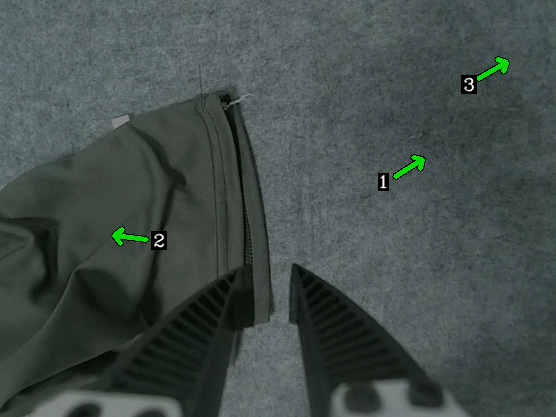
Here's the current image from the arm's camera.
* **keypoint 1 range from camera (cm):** 25
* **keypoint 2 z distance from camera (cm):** 26
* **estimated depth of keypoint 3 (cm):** 24
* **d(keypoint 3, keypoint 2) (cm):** 27
